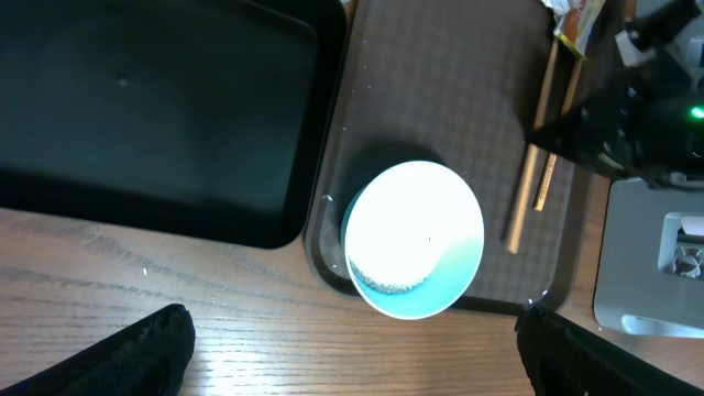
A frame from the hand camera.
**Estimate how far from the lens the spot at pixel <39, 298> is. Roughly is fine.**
223 mm

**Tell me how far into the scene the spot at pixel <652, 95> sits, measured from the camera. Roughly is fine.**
256 mm

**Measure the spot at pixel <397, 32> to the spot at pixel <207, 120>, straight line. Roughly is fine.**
175 mm

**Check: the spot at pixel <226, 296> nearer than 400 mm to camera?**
yep

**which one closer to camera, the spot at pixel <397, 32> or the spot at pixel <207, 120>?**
the spot at pixel <207, 120>

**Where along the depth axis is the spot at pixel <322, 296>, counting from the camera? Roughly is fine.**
291 mm

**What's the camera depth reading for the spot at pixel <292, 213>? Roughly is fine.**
272 mm

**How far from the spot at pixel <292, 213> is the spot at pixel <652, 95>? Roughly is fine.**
278 mm

